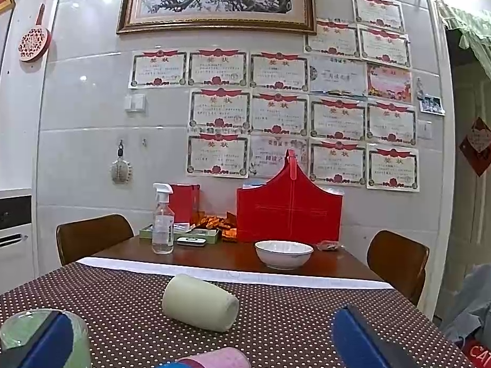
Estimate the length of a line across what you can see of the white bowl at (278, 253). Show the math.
True size ~ 14.7 cm
Edge pixels: (258, 255), (311, 255)
Size in the image = 311 - 258 = 53 px
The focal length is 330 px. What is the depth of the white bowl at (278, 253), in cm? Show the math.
Distance = focal length * true size / size in the image = 330 * 14.7 / 53 = 91.5 cm
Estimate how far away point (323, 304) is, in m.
0.62
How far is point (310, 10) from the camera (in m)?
1.26
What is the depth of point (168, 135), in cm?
146.0
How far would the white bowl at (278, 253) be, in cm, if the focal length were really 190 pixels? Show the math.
Distance = focal length * true size / size in the image = 190 * 14.7 / 53 = 52.7 cm
